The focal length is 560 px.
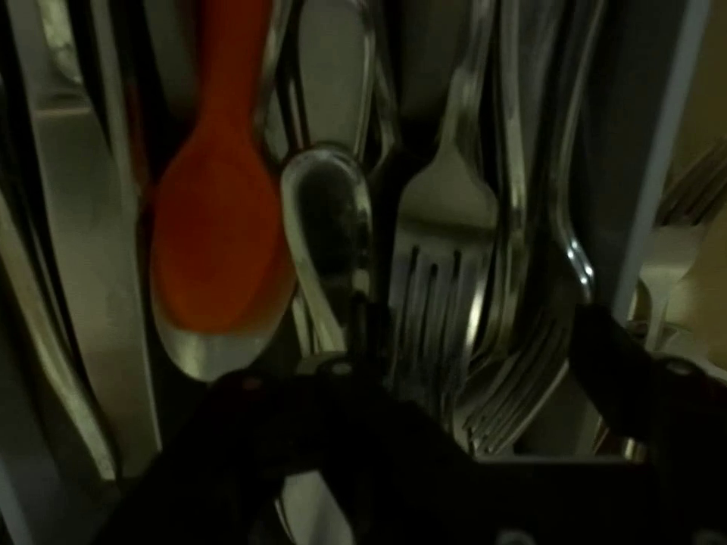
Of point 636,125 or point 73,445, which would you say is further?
point 73,445

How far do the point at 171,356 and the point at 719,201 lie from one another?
19.0 cm

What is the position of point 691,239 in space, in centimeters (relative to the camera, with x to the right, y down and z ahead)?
(12.2, -1.2, 20.5)

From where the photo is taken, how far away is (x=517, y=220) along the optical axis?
0.17 metres

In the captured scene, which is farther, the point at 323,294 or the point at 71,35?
the point at 323,294

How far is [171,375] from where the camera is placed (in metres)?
0.17

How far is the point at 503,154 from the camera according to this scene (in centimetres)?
15.9

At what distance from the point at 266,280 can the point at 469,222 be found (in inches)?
2.37

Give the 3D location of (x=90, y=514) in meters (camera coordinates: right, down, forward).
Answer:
(-0.100, 0.089, 0.205)

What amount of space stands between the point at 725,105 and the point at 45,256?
0.22 meters

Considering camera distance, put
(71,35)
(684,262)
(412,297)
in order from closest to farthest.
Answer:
(71,35)
(412,297)
(684,262)

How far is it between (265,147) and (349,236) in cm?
3.5

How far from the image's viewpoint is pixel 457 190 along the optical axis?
0.16 m

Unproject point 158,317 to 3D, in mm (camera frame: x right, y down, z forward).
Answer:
(-57, 13, 155)

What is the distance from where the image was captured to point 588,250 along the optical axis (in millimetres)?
170

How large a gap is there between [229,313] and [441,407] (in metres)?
0.08

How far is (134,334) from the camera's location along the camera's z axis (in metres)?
0.16

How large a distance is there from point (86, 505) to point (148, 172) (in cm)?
13.4

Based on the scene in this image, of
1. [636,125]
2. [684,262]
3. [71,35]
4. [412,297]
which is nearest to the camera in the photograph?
[71,35]

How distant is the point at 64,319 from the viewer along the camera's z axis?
0.531ft

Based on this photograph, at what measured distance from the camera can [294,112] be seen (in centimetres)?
14.5

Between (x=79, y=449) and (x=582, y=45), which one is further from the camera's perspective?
(x=79, y=449)

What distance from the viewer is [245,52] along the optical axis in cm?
13.4
